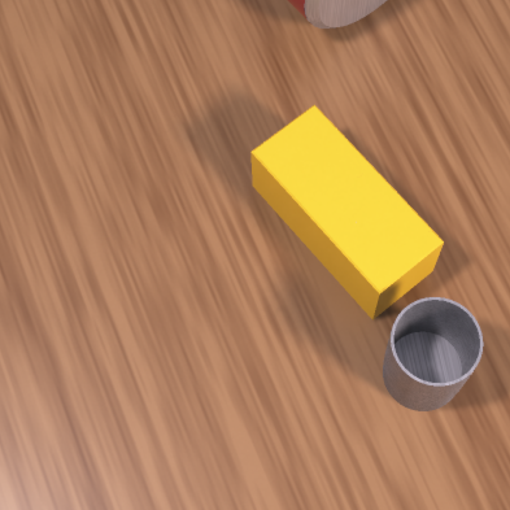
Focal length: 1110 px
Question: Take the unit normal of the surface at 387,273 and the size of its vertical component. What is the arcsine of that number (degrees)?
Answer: 90

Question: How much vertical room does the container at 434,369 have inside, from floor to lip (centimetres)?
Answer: 4.1

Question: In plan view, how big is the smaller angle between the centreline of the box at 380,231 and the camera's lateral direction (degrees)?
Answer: 51

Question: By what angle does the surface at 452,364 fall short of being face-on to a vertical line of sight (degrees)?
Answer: 1

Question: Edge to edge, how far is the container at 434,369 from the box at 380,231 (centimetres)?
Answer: 1.3

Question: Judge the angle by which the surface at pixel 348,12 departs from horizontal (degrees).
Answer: 90

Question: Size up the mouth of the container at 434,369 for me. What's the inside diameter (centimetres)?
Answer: 3.3

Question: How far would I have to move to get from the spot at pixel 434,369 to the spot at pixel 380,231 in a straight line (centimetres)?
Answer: 6.3

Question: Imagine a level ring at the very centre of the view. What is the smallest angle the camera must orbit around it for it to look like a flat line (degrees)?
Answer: 70

